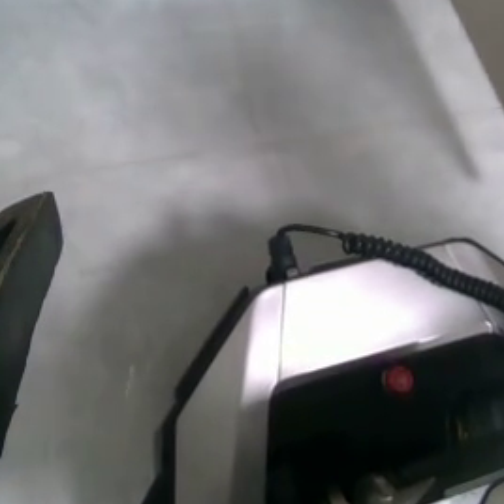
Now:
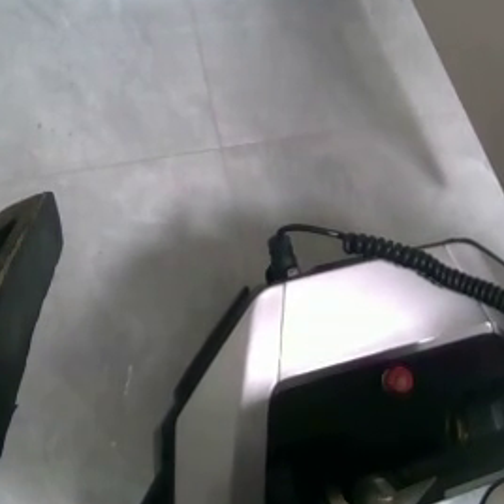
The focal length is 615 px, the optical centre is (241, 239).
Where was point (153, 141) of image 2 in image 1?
[194, 137]
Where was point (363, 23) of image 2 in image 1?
[396, 20]
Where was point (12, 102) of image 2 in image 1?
[56, 98]
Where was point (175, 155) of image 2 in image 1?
[216, 150]
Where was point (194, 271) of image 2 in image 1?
[236, 264]
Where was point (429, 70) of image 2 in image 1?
[461, 66]
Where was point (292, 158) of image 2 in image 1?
[329, 153]
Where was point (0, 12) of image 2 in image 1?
[44, 10]
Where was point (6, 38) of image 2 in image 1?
[50, 36]
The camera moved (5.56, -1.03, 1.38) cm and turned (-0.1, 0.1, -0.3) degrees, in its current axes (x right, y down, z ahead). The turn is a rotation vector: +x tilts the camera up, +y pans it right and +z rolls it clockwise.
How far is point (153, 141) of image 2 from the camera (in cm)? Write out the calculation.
In image 1: (194, 137)
Lens distortion: small
Without the rotation = (194, 137) rotated by (0.1, -0.1, 0.3) degrees = (193, 136)
Disparity in x = 193 − 153 = 40 px
Pixels from centre = 193 − 241 = -48 px
Depth = (focal length × move right − pixels from centre × move ahead) / disparity = (615 × 5.56 − (-48) × 1.38) / 40 = (3419.4 − (-66.24)) / 40 = 3485.64 / 40 = 87.1 cm
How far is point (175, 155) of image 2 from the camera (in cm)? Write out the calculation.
In image 1: (216, 150)
Lens distortion: small
Without the rotation = (216, 150) rotated by (0.1, -0.1, 0.3) degrees = (215, 149)
Disparity in x = 215 − 175 = 40 px
Pixels from centre = 215 − 241 = -26 px
Depth = (focal length × move right − pixels from centre × move ahead) / disparity = (615 × 5.56 − (-26) × 1.38) / 40 = (3419.4 − (-35.88)) / 40 = 3455.28 / 40 = 86.4 cm
